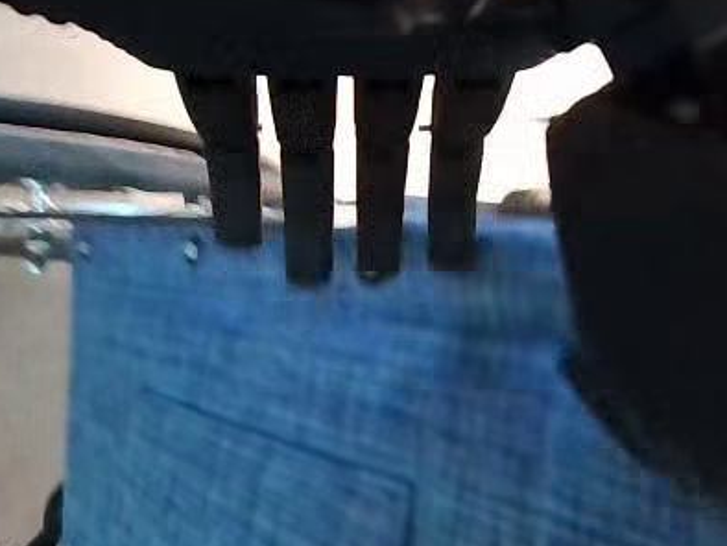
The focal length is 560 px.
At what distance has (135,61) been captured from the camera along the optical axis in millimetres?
766

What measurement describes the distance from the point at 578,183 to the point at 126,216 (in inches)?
8.74

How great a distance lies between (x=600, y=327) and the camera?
7.4 centimetres

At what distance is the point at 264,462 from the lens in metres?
0.188

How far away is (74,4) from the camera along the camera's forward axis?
0.061m

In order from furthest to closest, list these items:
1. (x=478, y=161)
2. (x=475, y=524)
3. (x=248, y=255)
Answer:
(x=248, y=255)
(x=475, y=524)
(x=478, y=161)

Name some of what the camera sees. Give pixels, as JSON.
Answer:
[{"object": "blue back cloth", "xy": [464, 498]}]

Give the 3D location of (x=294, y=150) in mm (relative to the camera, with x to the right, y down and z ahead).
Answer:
(-13, -23, 104)

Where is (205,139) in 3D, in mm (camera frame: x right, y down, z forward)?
(-31, -26, 106)

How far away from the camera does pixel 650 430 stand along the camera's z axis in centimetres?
7.5

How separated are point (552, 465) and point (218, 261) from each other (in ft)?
0.443

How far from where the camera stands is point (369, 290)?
162mm

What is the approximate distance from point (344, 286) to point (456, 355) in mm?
40

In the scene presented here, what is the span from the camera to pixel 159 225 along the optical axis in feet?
0.771

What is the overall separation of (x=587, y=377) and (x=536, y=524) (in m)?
0.073

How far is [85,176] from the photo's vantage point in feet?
0.605

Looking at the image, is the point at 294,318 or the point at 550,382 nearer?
the point at 550,382

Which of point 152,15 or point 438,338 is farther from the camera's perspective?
point 438,338
